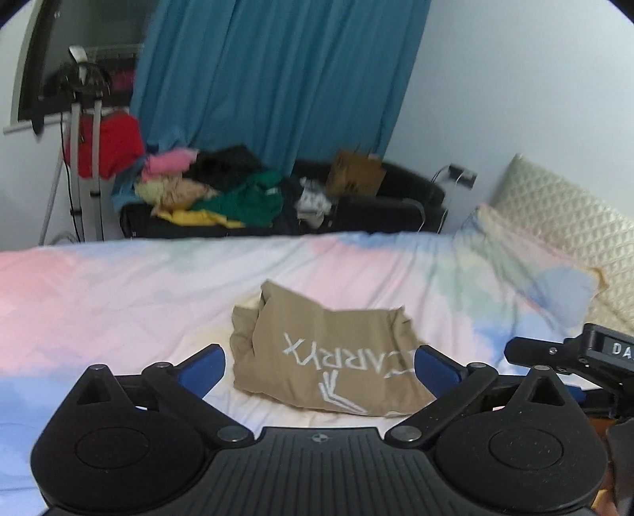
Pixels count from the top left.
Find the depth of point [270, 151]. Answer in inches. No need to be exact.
I'd say 61 inches.
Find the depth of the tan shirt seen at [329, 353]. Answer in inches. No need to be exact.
I'd say 16 inches.
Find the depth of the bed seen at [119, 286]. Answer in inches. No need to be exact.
I'd say 17 inches.
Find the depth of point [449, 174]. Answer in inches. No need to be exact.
I'd say 57 inches.
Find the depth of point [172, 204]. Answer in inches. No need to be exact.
I'd say 41 inches.
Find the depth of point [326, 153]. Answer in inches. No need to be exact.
I'd say 67 inches.
